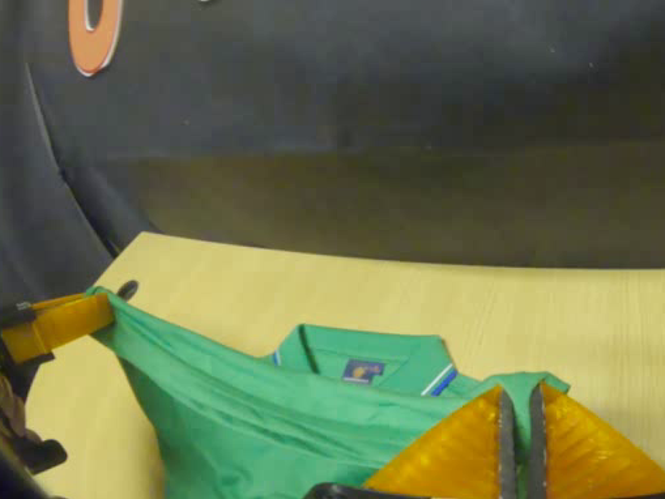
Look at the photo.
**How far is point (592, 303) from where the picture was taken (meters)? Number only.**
0.311

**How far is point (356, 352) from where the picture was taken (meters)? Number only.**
0.384

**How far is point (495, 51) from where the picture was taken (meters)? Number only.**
0.207

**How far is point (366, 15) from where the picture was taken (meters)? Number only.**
0.239

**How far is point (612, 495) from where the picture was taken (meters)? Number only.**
0.063

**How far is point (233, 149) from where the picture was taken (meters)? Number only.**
0.417

